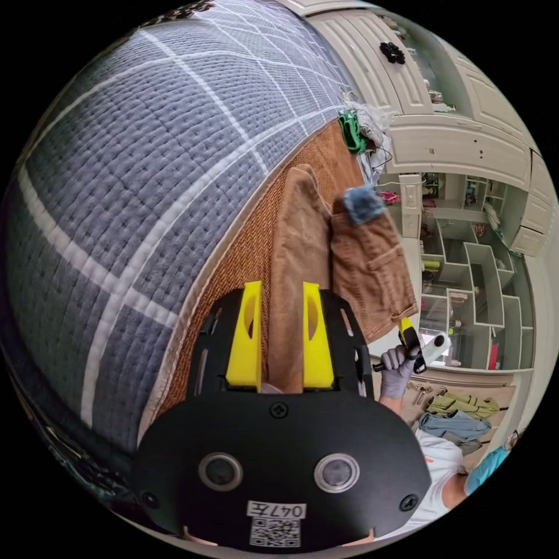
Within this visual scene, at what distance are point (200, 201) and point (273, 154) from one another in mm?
183

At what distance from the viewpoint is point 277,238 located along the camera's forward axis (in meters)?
0.248

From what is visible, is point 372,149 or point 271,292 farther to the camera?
point 372,149

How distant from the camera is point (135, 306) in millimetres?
114

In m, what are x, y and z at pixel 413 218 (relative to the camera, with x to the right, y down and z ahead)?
(1.891, -0.945, 1.779)

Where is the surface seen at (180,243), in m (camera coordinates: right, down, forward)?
(-0.105, -0.042, 0.147)

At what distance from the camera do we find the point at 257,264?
0.240m

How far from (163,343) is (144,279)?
6.7 centimetres

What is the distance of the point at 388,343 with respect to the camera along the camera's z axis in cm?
167.4

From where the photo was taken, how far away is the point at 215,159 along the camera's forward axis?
162 millimetres

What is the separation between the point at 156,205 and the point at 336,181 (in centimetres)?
55.3

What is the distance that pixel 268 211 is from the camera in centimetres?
24.8

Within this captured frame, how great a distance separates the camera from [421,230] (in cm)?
220.8

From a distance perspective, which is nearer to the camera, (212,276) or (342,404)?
(342,404)

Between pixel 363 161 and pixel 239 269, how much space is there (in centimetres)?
121.8

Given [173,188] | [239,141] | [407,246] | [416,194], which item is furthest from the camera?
[407,246]

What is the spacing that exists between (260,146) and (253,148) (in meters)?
0.021

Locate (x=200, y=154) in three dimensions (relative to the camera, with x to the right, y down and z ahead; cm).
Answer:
(-9.8, -15.6, 14.5)

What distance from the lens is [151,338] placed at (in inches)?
4.93

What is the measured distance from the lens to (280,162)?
25.9 centimetres

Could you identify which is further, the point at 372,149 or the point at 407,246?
the point at 407,246

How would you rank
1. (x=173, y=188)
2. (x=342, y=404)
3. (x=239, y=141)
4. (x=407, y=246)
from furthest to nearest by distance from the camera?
(x=407, y=246)
(x=239, y=141)
(x=173, y=188)
(x=342, y=404)

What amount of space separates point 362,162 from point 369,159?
33.9cm
